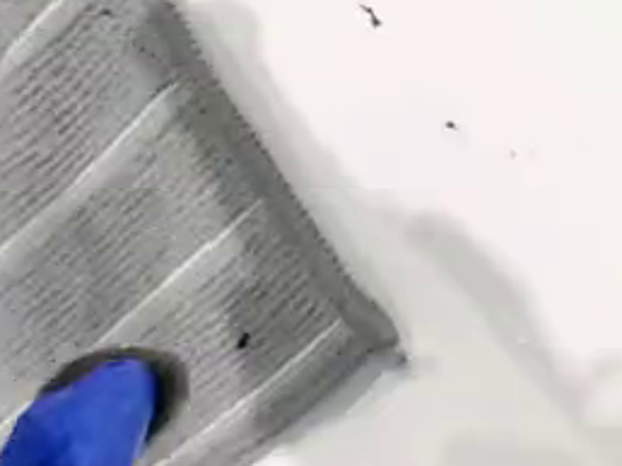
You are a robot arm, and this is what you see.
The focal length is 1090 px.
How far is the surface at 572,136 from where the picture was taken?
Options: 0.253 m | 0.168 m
0.168 m

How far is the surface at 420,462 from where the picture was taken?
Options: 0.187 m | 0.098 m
0.187 m

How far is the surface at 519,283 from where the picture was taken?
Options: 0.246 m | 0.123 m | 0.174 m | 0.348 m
0.174 m

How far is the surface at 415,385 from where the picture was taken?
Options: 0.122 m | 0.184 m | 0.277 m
0.184 m

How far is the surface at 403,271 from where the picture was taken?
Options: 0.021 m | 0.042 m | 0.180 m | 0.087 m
0.180 m

